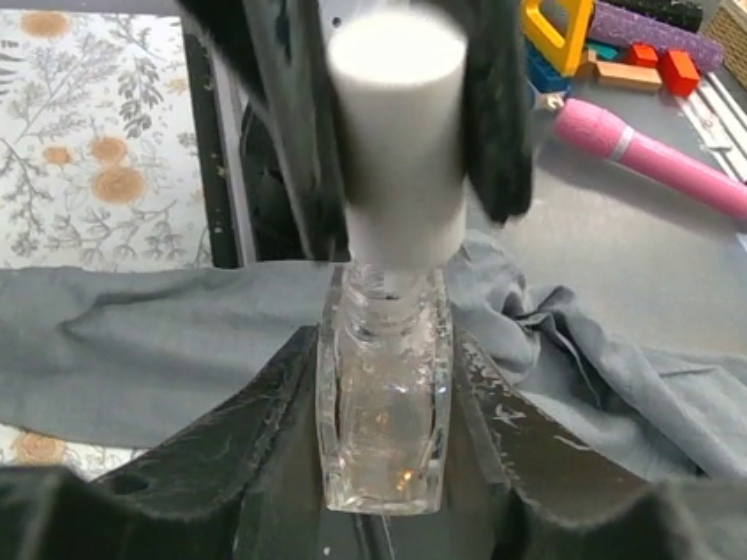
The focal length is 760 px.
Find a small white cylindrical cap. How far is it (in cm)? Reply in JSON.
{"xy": [399, 48], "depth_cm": 8.2}
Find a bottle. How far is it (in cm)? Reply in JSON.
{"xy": [383, 393], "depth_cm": 11.6}
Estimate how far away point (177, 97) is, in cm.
66.5
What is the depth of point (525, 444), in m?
0.09
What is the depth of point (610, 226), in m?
0.69
